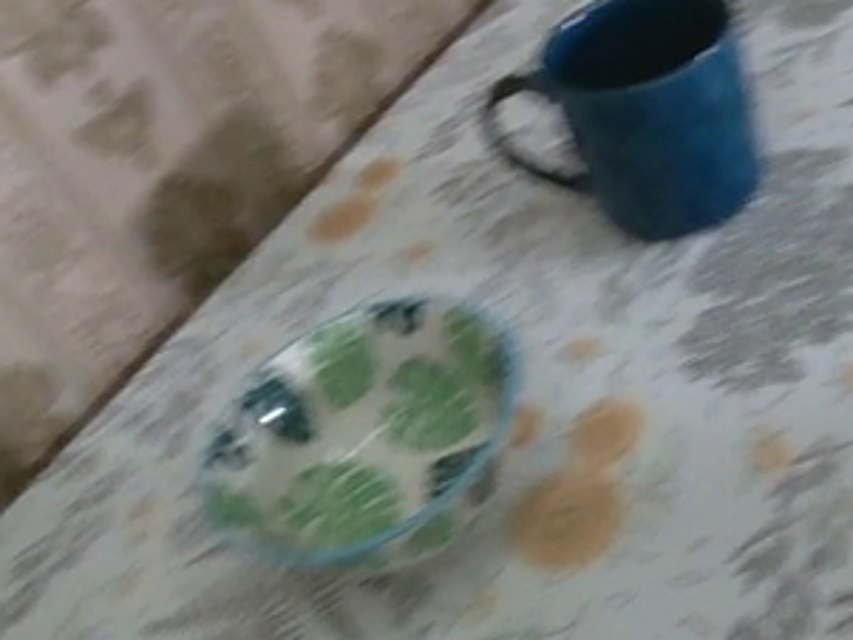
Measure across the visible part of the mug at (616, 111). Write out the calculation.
Physical span ≈ 11.0 cm
Opposite edges: (595, 1), (640, 238)
Span in the image = √((640 − 595)² + (238 − 1)²) = 241 px
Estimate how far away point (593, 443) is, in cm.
42.9
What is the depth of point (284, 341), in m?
0.538
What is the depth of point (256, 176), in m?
0.622
